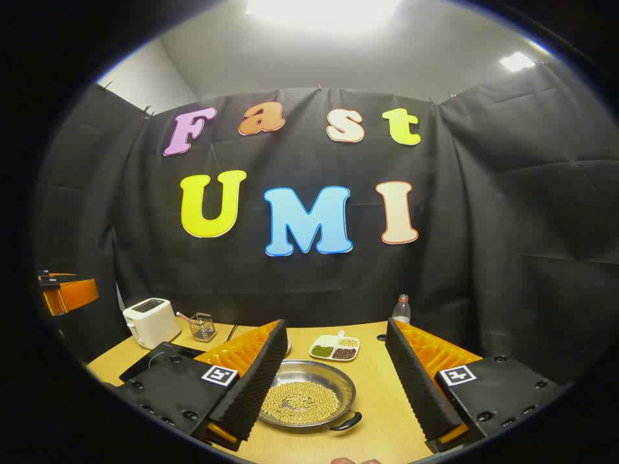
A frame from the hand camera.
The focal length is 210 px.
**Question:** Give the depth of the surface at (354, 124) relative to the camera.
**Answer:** 849 mm

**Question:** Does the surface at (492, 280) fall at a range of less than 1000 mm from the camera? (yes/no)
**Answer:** Yes

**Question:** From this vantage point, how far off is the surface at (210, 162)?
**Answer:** 835 mm

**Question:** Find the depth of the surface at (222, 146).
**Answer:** 838 mm

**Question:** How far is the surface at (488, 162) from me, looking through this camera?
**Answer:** 612 mm

